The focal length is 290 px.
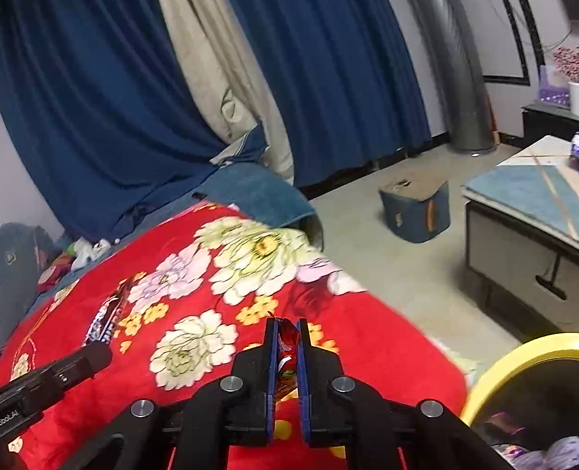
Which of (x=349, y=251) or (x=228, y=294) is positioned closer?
(x=228, y=294)

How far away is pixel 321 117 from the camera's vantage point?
1745mm

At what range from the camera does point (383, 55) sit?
1655 millimetres

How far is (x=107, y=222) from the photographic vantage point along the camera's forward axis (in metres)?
1.34

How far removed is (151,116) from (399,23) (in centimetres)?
187.4

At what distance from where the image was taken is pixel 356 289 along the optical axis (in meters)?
0.27

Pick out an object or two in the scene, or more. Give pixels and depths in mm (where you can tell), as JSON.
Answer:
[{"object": "red snack wrapper", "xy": [288, 348]}, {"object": "low table", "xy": [568, 250]}, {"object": "small blue box", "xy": [415, 208], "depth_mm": 1124}, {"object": "brown wrapper", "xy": [106, 317]}, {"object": "bin", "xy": [568, 343]}]

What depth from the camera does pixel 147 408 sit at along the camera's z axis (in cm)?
6.1

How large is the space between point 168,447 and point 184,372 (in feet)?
0.73

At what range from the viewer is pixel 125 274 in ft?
1.70

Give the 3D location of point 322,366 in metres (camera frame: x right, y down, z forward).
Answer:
(0.011, 0.043, 0.087)

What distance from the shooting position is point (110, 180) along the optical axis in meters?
1.41

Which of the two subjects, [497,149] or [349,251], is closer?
[349,251]

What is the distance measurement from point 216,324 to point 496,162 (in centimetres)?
212.7

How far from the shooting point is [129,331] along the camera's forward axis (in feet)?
1.12

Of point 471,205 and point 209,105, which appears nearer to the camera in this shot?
point 471,205

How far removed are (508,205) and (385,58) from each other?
5.382ft

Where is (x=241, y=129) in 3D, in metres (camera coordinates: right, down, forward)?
(-0.266, -0.592, 1.515)
